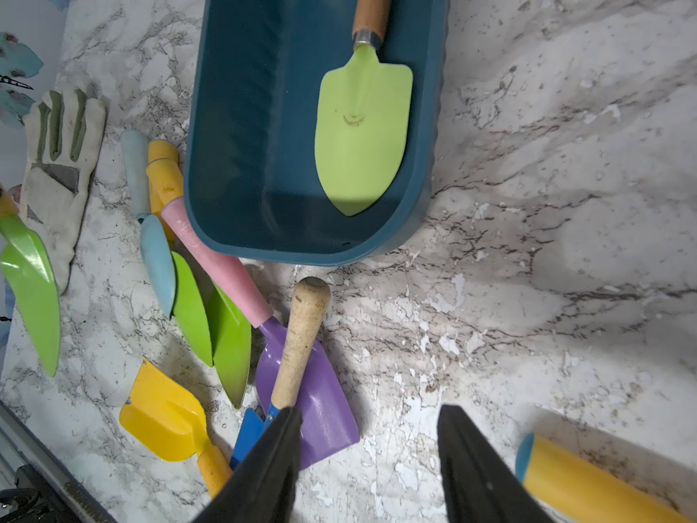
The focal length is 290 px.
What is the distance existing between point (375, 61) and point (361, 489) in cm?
26.7

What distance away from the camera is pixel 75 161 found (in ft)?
1.299

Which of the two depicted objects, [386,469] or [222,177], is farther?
[222,177]

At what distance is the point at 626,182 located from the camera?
14.4 centimetres

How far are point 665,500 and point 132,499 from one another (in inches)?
16.77

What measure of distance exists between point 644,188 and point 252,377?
0.918 ft

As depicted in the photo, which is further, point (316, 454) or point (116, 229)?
point (116, 229)

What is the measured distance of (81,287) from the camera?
1.267 feet

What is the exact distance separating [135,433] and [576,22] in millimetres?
440

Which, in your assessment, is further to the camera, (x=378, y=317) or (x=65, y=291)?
(x=65, y=291)

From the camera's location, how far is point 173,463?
0.937 ft

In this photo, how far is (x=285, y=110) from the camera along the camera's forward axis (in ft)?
0.800

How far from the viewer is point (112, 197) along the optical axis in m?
0.369

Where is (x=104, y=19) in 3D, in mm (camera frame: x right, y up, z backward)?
(-332, 308, -413)

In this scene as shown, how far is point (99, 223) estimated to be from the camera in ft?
1.238

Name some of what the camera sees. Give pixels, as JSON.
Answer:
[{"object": "green shovel", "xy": [30, 290]}]

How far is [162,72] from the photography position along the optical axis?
0.341 m

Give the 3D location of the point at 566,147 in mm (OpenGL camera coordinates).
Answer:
(122, 59, -157)
